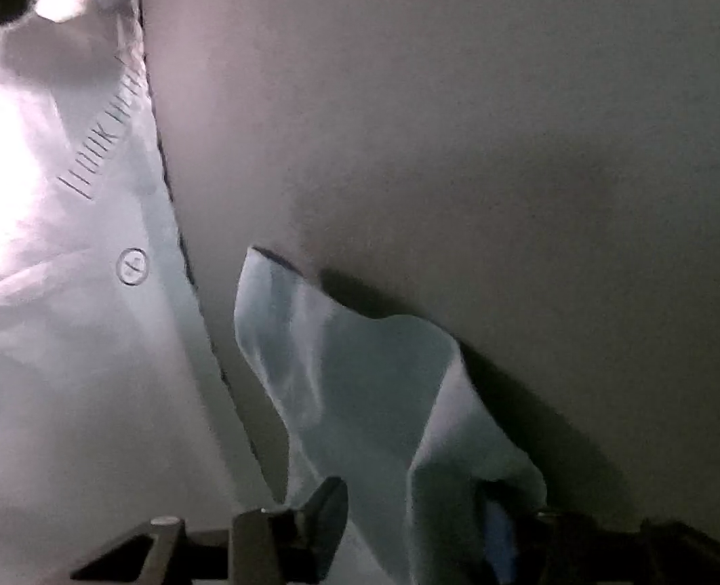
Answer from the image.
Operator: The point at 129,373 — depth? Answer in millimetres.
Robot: 369 millimetres.
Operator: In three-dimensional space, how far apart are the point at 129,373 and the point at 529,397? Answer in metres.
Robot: 0.338 metres.
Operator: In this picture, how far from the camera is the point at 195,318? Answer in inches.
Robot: 15.2 inches.
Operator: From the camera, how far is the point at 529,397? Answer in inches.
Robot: 4.8 inches.
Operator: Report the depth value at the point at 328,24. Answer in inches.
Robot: 5.7 inches.
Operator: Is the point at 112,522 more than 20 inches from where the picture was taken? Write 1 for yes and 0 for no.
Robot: 0
